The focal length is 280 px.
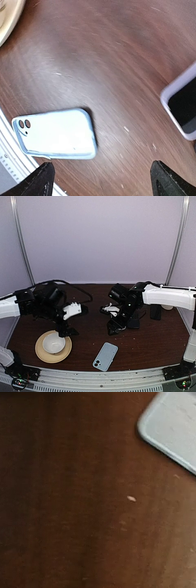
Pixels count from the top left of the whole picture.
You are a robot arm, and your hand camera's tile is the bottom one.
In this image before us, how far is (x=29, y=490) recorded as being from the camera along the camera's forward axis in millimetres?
281

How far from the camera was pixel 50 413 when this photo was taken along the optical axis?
290 millimetres

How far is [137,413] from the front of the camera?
0.895 ft

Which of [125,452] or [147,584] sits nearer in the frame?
[147,584]

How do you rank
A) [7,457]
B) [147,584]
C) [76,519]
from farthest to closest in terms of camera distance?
[7,457] > [76,519] > [147,584]

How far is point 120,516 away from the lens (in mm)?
261

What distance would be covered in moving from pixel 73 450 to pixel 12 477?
72 millimetres

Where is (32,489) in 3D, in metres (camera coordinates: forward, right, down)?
(0.281, -0.068, -0.001)

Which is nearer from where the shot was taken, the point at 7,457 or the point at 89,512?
the point at 89,512

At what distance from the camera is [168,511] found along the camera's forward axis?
254 mm

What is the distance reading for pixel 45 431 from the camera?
0.29m

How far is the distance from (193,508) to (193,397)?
4.53 inches

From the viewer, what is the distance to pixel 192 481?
0.25m

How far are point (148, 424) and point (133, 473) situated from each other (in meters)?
0.05

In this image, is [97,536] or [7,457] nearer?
[97,536]

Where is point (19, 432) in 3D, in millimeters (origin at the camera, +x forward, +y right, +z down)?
(293, -87, -63)

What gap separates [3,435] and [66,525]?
0.13 meters

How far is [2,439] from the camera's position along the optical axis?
296 millimetres

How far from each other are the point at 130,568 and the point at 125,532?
34 mm

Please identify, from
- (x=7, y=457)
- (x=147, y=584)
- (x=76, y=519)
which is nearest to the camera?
(x=147, y=584)

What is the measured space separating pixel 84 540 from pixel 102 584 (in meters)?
0.05

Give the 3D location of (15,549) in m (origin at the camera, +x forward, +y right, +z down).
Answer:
(0.275, -0.086, 0.063)

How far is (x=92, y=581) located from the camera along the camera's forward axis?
10.11 inches
